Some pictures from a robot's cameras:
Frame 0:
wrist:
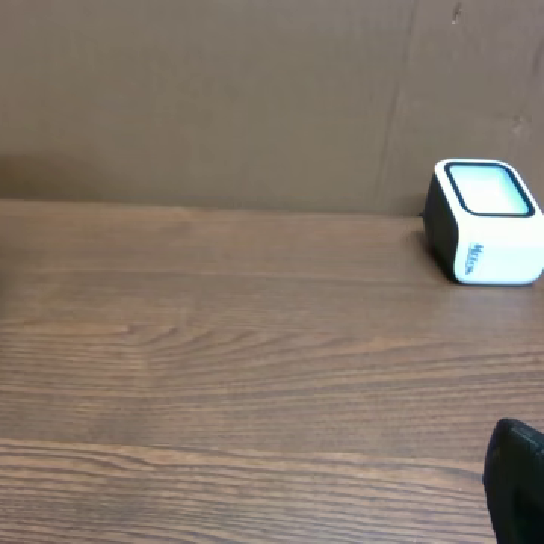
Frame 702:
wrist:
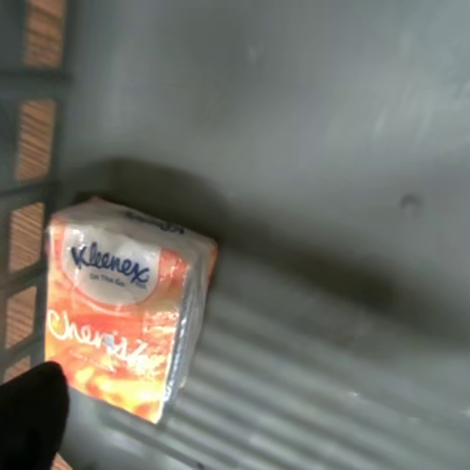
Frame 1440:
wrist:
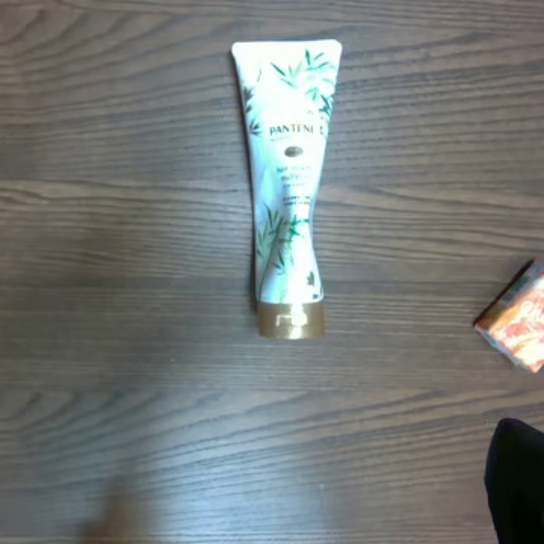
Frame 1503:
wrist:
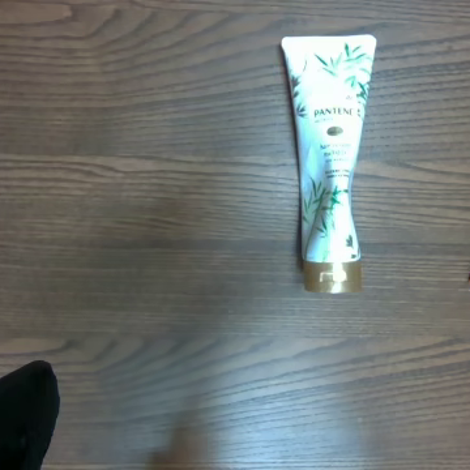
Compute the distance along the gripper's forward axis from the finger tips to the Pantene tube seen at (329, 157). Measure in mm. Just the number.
263

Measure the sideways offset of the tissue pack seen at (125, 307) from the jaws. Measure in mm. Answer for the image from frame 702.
left: 48

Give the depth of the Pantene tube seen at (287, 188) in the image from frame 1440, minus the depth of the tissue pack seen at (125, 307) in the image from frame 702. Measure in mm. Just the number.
198

